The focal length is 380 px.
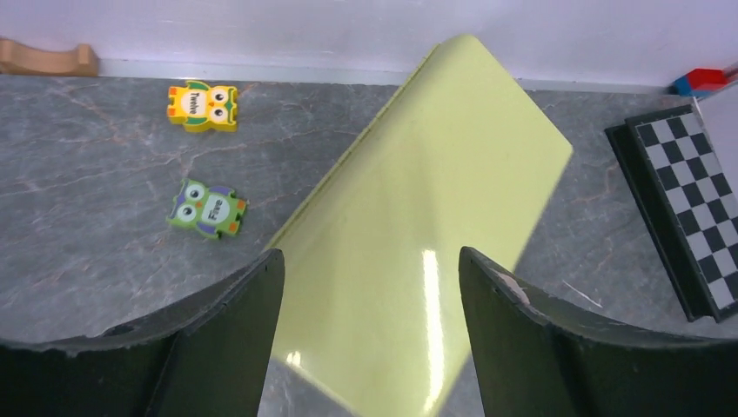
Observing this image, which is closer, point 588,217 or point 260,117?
point 260,117

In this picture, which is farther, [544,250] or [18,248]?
[544,250]

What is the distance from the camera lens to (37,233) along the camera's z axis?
0.354 meters

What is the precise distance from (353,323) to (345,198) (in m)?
0.077

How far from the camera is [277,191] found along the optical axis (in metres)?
0.428

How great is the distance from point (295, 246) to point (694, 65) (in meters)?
0.768

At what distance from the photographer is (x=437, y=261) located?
25.6 centimetres

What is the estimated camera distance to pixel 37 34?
0.381 m

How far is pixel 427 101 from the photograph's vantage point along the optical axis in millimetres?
273

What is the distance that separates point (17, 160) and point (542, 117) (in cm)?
49.3

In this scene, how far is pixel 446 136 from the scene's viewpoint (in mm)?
273

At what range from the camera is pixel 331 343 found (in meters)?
0.218

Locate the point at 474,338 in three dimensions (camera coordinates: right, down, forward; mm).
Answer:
(33, 43, 125)

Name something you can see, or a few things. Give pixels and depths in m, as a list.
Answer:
- green owl block (209, 208): 0.385 m
- yellow owl block (202, 106): 0.409 m

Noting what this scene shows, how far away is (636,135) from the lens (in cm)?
56.1

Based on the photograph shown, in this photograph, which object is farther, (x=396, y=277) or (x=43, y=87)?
(x=43, y=87)

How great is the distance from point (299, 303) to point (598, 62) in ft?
2.001

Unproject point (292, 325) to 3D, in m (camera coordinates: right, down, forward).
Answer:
(-0.046, 0.065, 0.211)
